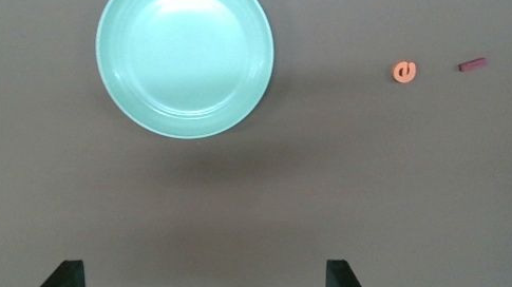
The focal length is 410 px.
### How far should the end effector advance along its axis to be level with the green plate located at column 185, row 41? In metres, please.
About 0.32 metres.

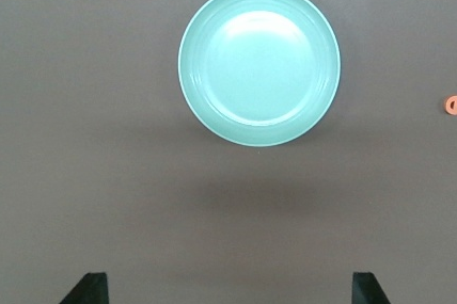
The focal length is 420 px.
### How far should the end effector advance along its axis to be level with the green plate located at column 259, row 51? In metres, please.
About 0.37 metres.

